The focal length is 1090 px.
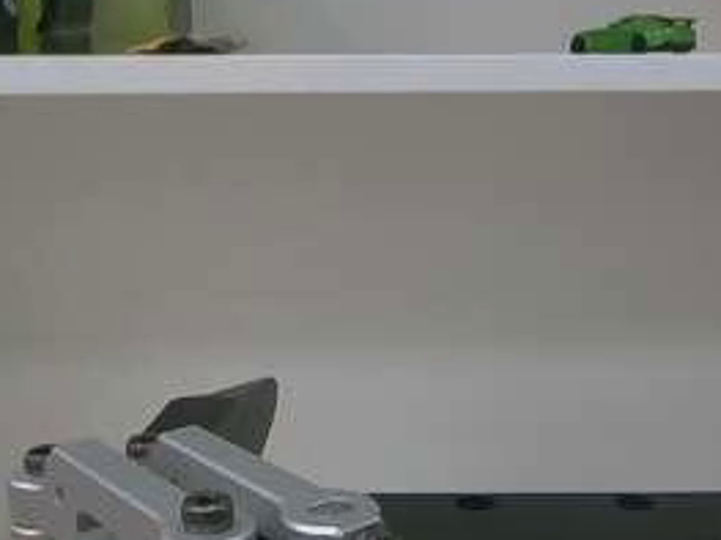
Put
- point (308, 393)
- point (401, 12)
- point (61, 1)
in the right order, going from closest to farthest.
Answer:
1. point (61, 1)
2. point (401, 12)
3. point (308, 393)

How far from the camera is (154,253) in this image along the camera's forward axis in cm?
78.4

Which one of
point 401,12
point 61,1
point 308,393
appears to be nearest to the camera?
point 61,1

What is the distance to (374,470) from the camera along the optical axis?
2.635ft

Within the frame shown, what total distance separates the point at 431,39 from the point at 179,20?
191 millimetres

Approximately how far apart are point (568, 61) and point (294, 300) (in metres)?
0.336

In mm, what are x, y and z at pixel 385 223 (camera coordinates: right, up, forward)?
(19, 34, 775)

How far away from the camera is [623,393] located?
2.596ft

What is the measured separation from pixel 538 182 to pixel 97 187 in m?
0.311

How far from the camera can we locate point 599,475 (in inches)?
31.33

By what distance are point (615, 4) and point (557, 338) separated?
0.804 ft

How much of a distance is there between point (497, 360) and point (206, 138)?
0.261 metres

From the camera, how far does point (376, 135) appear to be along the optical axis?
76.4 centimetres

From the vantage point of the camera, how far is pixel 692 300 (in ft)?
2.551

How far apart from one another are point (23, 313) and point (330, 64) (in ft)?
1.247

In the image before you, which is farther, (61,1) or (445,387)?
(445,387)

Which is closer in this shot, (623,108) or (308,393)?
(623,108)

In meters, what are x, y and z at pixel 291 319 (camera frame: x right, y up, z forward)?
(-0.047, -0.034, 0.789)

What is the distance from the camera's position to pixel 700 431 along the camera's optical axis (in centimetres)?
79.5

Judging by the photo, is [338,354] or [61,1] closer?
[61,1]

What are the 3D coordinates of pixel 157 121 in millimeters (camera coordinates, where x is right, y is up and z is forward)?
(-141, 105, 768)

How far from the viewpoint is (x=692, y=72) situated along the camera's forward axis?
0.507 m

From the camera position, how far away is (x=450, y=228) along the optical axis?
30.46 inches
